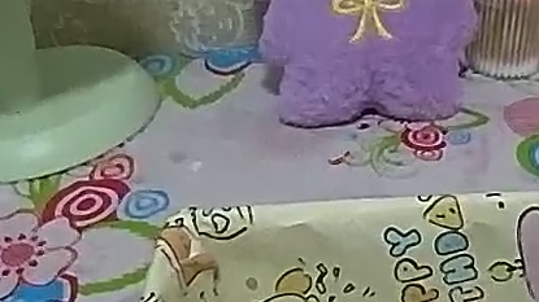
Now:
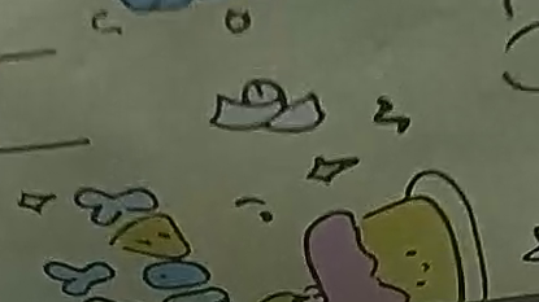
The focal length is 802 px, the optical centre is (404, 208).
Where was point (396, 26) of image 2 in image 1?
out of view
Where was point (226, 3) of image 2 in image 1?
out of view
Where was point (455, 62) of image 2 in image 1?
out of view
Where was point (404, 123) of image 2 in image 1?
out of view
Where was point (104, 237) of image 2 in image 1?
out of view
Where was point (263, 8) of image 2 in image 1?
out of view
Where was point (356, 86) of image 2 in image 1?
out of view
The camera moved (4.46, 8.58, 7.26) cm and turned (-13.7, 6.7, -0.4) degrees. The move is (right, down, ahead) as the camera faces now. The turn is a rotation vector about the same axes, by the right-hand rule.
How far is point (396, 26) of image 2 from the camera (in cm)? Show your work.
In image 1: out of view, so can't triangulate
Depth by eye ≈ 10.2 cm
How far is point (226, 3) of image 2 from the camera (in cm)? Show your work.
In image 1: out of view, so can't triangulate
Depth by eye ≈ 9.3 cm
